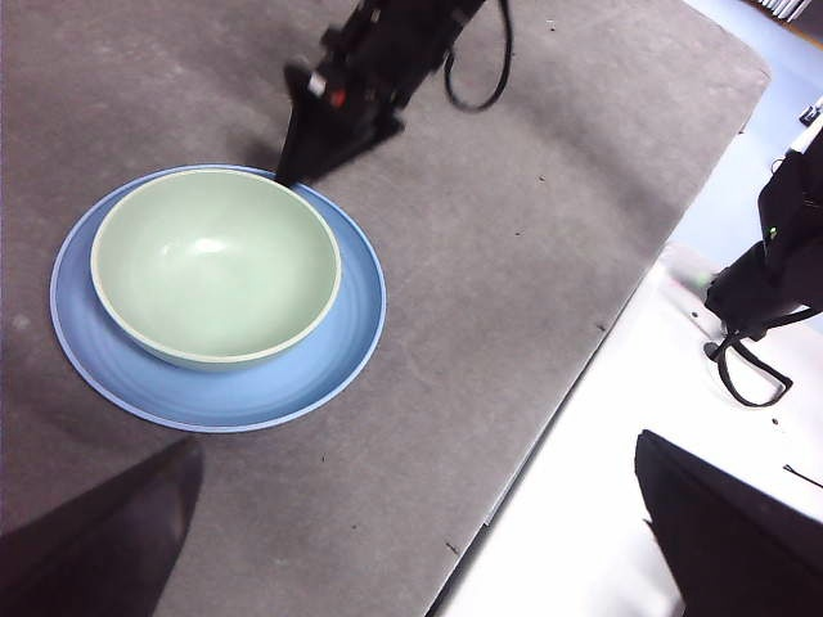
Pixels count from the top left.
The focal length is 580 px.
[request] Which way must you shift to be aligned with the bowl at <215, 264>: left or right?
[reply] left
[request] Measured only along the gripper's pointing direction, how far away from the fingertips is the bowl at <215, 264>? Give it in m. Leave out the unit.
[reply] 0.281
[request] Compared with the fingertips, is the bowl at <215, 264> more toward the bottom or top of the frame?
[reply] top
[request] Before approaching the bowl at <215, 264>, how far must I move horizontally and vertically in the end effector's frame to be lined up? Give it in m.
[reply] left: 0.142; down: 0.040
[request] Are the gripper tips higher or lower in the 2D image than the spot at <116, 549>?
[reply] higher
